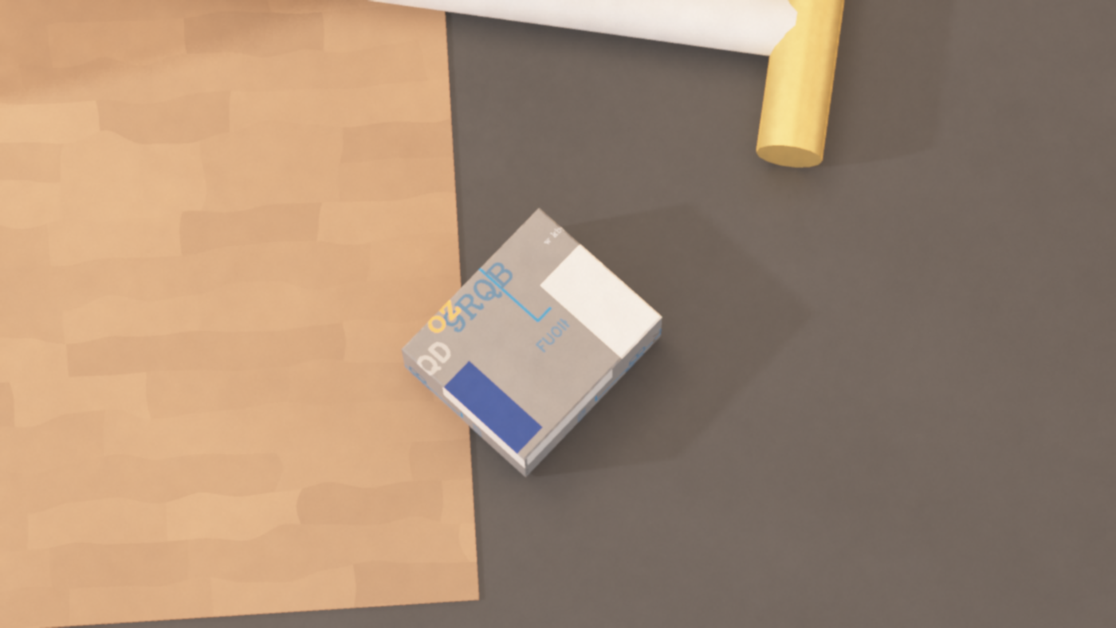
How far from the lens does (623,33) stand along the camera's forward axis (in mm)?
1487

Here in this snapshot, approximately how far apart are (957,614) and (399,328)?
0.252 m

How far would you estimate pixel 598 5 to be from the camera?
147.9 cm

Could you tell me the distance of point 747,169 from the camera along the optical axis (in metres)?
1.486

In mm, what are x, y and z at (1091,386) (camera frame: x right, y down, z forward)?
(215, 29, 1460)

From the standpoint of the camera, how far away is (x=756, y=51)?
1.484 metres

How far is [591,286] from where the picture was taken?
4.727 ft

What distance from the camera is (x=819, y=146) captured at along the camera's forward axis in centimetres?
146.6

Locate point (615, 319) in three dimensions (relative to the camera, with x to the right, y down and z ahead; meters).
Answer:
(0.023, 0.002, 1.437)

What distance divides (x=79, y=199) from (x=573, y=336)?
0.216 m

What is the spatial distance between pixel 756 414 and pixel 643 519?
63mm

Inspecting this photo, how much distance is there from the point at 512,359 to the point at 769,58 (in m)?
0.169

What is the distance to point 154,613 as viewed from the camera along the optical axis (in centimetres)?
143.8

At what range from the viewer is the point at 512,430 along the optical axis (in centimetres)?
142.5

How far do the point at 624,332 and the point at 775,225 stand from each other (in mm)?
88

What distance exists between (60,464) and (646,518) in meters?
0.236

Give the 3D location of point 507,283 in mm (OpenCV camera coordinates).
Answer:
(-20, -12, 1441)

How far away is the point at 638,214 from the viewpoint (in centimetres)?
148.2
